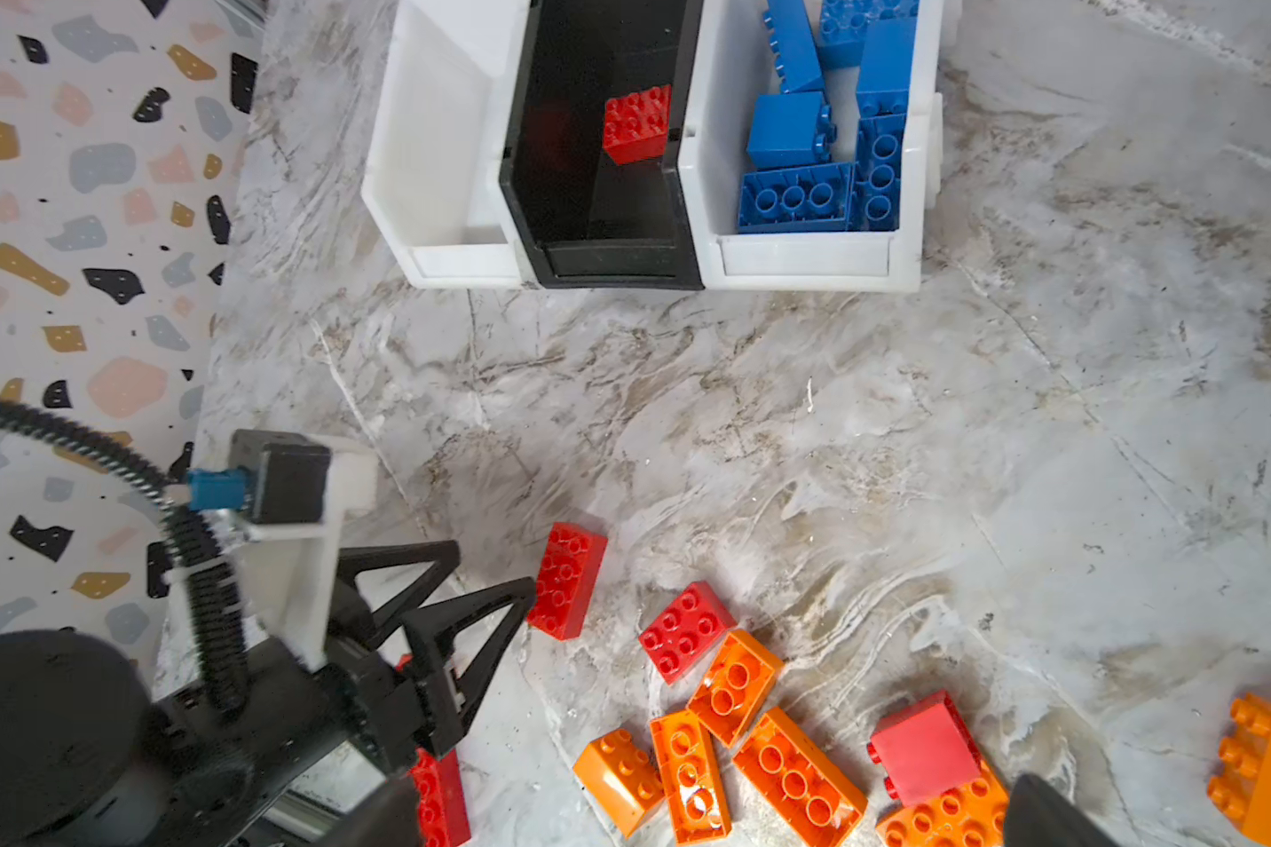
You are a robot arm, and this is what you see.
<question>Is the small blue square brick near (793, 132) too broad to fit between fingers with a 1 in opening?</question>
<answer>Yes.</answer>
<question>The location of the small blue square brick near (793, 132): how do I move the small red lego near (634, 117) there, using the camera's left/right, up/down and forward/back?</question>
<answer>Right: 3.8 in, down: 1.6 in, back: 2.4 in.</answer>
